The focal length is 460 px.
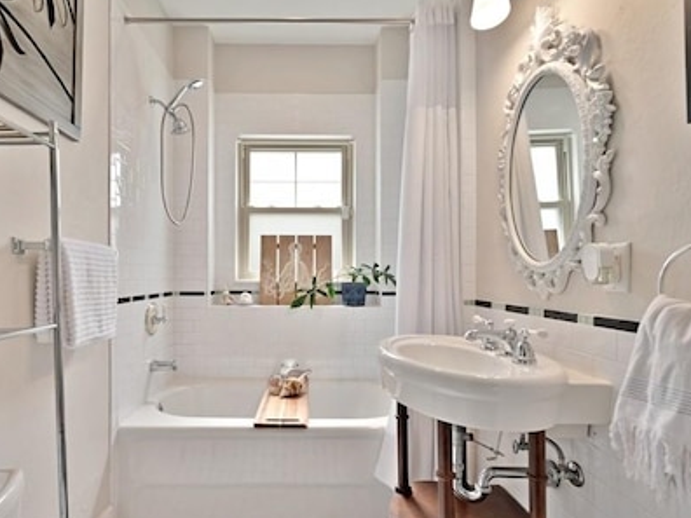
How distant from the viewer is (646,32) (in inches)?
48.9

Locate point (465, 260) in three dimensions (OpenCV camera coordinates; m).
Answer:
(0.54, 0.02, 2.20)

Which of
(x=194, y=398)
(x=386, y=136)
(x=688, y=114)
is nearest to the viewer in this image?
(x=688, y=114)

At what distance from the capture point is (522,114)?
1825mm

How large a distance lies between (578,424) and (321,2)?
255cm

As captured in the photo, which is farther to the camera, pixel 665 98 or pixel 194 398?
pixel 194 398

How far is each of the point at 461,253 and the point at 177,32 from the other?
226cm

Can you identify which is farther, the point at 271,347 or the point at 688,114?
the point at 271,347

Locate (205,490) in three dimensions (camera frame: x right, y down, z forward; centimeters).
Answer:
(-65, 106, 194)

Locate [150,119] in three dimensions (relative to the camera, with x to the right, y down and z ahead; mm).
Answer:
(-1098, -769, 2525)

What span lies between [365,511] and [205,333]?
1.46 metres

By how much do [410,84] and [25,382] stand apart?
1.97 m

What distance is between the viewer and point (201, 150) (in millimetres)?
2876

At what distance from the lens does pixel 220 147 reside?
310 centimetres

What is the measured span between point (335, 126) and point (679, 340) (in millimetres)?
2587

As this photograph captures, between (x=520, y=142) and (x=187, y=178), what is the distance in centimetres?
195

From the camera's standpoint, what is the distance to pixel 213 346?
2.82 metres

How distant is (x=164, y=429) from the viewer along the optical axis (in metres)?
1.92

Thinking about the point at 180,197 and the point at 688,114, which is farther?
the point at 180,197

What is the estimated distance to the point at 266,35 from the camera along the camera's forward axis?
3.05 meters

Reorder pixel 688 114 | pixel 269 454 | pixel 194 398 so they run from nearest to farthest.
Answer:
pixel 688 114
pixel 269 454
pixel 194 398

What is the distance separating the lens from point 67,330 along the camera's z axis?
1339 millimetres

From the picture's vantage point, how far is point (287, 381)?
8.21ft
